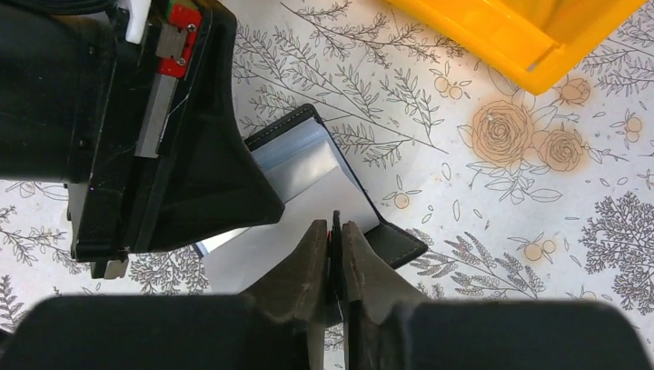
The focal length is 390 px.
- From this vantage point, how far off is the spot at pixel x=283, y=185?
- 22.7 cm
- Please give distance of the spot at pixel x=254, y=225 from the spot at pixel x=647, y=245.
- 24.9 cm
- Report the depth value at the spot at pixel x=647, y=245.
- 24.6 cm
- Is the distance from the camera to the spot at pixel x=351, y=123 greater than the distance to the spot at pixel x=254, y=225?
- Yes
